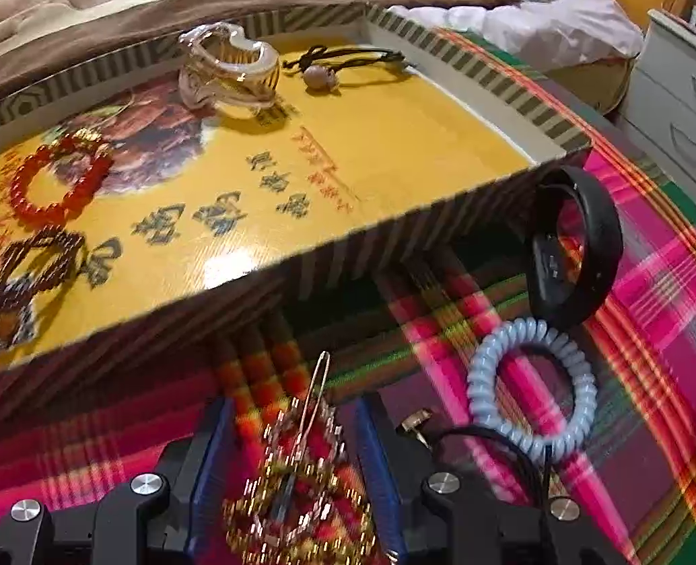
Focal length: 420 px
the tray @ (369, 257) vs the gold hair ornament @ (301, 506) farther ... the tray
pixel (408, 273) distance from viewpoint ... 6.4 inches
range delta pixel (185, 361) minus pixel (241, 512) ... 1.1 inches
